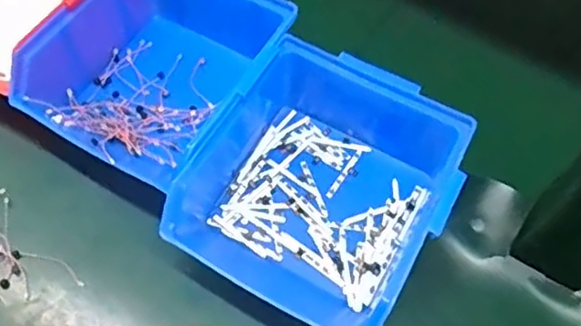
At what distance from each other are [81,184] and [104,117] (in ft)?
0.146

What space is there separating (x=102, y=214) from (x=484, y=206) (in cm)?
22.9

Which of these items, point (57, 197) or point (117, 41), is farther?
point (117, 41)

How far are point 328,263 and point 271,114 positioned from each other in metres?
0.104

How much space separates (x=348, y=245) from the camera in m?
0.365

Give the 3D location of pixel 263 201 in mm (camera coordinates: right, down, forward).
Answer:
(-16, 23, 376)

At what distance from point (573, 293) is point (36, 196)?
318 millimetres

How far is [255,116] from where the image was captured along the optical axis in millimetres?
397

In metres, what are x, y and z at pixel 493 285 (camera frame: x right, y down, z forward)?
(0.117, 0.070, 0.365)

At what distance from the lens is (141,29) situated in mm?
428

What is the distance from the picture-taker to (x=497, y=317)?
357 mm

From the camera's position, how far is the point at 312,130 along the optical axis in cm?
40.0

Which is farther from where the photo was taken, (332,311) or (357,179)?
(357,179)

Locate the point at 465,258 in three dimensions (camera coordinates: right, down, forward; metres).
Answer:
(0.102, 0.056, 0.371)

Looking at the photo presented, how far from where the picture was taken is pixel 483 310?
360 mm

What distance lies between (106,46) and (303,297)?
0.685ft

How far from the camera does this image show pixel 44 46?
0.358m

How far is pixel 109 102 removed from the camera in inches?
15.84

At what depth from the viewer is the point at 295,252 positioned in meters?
0.362

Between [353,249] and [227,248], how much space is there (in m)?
0.073
